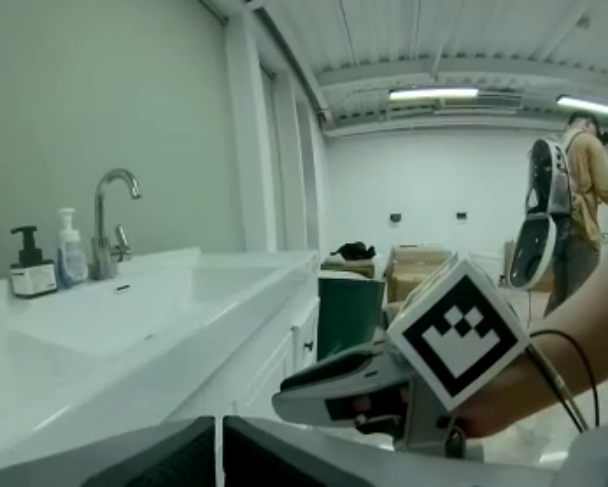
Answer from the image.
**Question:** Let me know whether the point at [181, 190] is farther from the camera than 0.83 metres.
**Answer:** yes

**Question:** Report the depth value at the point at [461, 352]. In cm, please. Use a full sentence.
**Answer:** From the viewpoint of this photo, the point at [461, 352] is 16.3 centimetres away.

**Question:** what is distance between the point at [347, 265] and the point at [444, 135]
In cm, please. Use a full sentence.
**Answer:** The 3D distance between the point at [347, 265] and the point at [444, 135] comes to 333.1 centimetres.

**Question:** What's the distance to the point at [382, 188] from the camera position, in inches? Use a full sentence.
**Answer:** In camera coordinates, the point at [382, 188] has a depth of 176.7 inches.

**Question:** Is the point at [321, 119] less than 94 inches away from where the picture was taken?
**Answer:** no

